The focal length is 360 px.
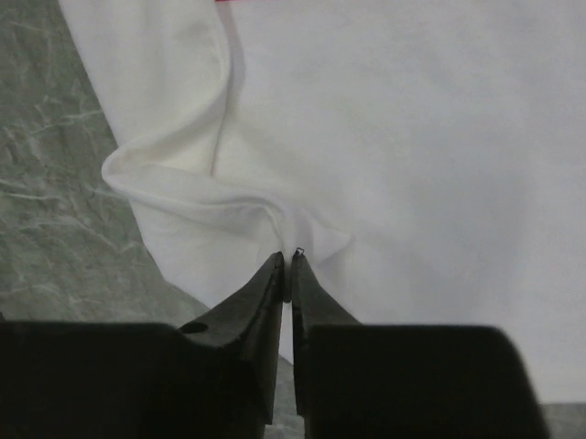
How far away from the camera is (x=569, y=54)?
143mm

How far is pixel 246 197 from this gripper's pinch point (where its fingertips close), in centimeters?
3.5

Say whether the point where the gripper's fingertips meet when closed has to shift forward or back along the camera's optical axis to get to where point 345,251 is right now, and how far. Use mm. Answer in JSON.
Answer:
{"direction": "forward", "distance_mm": 29}

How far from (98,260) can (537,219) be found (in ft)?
0.73

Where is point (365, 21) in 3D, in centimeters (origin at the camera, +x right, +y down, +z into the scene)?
(2.6, -7.8, 14.2)

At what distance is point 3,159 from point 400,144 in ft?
0.62

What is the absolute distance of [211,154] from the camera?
0.16 meters

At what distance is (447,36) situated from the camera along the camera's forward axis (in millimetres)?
143

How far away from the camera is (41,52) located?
154 millimetres

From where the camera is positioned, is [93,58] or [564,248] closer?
[93,58]

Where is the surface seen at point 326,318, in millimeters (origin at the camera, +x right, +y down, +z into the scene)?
(6, 23, 81)

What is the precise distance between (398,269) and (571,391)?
135mm

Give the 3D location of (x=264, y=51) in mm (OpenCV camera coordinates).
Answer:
(-15, -69, 148)

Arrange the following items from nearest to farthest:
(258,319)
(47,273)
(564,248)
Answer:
(258,319)
(564,248)
(47,273)

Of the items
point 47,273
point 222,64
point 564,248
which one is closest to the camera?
point 222,64

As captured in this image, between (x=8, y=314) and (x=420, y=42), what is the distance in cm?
26.3

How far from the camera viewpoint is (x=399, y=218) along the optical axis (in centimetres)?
17.2

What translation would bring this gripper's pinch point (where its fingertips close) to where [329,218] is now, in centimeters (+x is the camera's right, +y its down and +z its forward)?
(1.9, -1.8, 2.4)

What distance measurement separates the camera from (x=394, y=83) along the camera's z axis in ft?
0.49

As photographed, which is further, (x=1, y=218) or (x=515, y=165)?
(x=1, y=218)

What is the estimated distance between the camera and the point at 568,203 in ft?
0.55

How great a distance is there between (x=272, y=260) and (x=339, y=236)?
2.02 inches

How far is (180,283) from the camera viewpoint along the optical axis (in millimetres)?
179

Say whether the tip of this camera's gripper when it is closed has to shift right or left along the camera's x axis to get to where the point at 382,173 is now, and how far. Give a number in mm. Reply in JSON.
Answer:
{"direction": "right", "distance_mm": 43}

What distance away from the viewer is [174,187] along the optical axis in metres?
0.16

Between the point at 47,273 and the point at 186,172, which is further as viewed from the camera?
the point at 47,273

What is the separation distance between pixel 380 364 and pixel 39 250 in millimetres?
218
